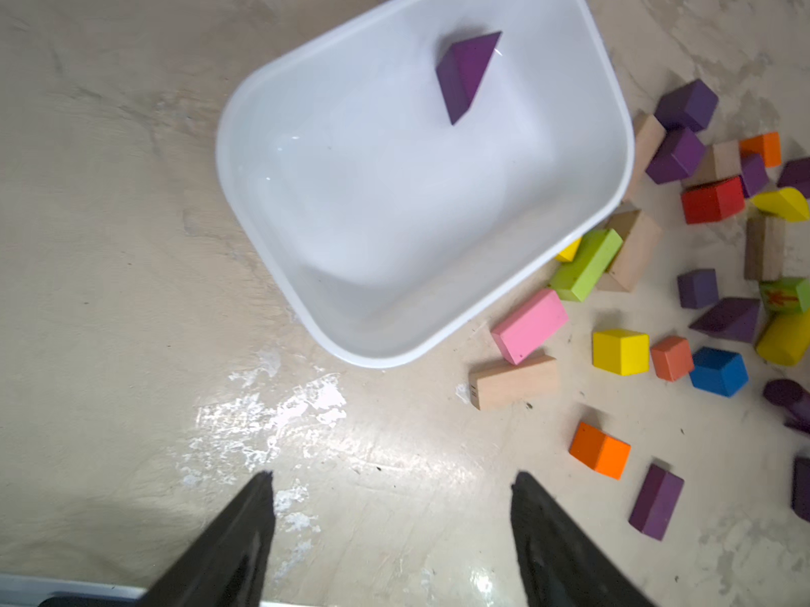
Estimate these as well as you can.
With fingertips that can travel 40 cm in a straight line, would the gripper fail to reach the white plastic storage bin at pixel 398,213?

no

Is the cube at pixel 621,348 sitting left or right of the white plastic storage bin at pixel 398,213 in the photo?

right

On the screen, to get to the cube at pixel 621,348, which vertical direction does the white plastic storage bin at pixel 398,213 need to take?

down

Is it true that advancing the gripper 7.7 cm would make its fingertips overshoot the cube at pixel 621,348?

no

